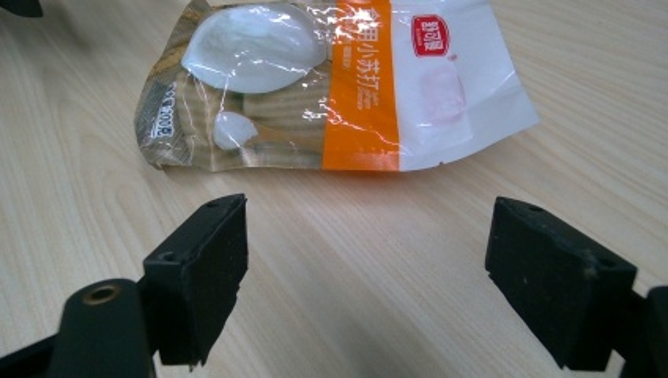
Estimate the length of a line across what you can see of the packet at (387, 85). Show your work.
Actual span ≈ 19.7 cm
Edges: (145, 85), (520, 85)
Span in pixels = 520 − 145 = 375 px
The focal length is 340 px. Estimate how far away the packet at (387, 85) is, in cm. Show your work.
Depth = focal length × actual span ÷ span in pixels = 340 × 19.7 ÷ 375 = 17.9 cm
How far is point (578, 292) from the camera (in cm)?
6.6
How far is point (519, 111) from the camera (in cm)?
14.6
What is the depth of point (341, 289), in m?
0.147
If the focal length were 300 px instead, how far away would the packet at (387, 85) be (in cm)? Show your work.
Depth = focal length × actual span ÷ span in pixels = 300 × 19.7 ÷ 375 = 15.8 cm
